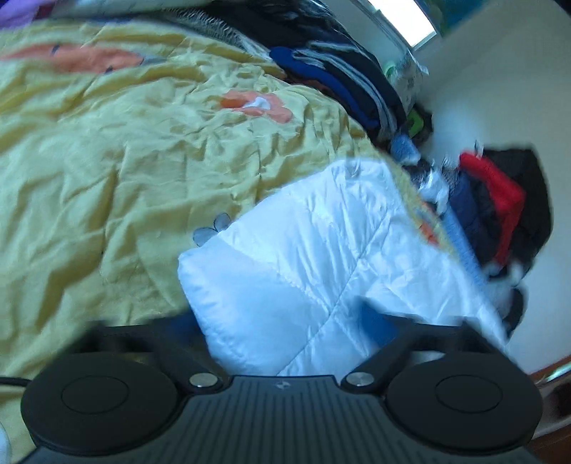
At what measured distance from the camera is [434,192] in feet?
2.06

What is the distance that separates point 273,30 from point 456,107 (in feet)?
7.44

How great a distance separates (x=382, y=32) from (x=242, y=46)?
66.88 inches

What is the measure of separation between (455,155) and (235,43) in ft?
7.12

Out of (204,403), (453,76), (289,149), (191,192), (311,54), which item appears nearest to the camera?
(204,403)

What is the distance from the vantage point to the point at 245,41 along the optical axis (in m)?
0.49

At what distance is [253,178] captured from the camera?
217 mm

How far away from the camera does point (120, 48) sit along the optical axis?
0.22 metres

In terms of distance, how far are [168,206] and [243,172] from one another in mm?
77

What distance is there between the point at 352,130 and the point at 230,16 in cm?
42.0

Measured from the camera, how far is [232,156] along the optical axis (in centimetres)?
21.5

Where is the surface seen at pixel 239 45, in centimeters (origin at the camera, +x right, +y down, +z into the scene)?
(-9.9, -43.7, 48.9)

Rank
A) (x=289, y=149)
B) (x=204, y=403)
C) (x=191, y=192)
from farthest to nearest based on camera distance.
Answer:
1. (x=289, y=149)
2. (x=191, y=192)
3. (x=204, y=403)

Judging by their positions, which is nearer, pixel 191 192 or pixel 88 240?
pixel 88 240

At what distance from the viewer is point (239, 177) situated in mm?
209

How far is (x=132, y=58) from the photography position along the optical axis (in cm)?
21.9

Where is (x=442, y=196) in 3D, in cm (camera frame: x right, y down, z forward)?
(43.4, -11.3, 63.5)

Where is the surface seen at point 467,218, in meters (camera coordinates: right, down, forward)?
(0.973, -0.106, 1.177)

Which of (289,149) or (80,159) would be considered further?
(289,149)

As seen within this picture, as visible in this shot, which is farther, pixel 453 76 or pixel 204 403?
pixel 453 76

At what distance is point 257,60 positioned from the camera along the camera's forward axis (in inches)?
16.81

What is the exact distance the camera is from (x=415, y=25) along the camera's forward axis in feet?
4.71

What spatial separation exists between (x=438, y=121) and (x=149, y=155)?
264.7 centimetres
